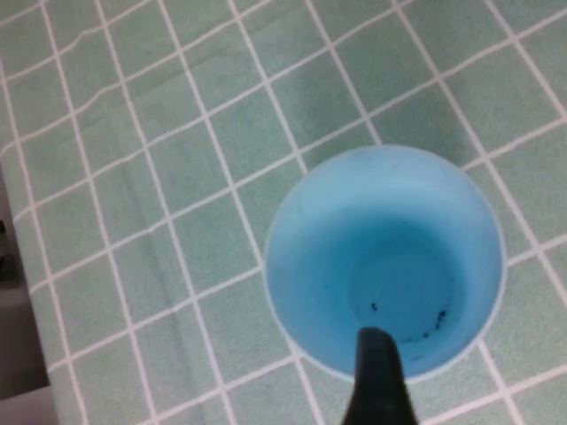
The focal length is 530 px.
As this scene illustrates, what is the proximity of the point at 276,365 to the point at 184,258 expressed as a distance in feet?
0.273

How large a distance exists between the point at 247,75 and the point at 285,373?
0.596ft

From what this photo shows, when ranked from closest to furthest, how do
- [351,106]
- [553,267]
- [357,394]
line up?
[357,394]
[553,267]
[351,106]

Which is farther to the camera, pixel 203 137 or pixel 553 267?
pixel 203 137

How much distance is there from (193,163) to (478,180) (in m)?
0.165

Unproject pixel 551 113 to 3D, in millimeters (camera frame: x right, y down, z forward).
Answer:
(138, -53, 270)

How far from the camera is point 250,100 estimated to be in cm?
33.2

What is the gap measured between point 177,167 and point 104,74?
0.094m

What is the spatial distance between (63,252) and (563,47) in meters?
0.312

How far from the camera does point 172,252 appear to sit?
0.320 meters

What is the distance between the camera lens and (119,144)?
35.0 centimetres

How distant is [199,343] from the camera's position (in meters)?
0.302

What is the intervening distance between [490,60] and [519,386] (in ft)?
0.549

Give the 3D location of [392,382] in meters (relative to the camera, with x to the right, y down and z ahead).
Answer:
(0.019, 0.027, 0.090)

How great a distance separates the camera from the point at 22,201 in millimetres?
362

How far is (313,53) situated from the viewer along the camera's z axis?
32.6 cm

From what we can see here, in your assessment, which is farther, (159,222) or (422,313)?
(159,222)

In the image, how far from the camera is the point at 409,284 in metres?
0.267

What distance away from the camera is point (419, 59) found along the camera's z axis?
0.303 meters

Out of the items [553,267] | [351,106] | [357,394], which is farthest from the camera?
[351,106]

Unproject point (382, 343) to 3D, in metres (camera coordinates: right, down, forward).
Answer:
(0.020, 0.024, 0.104)

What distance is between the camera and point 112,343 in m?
0.319
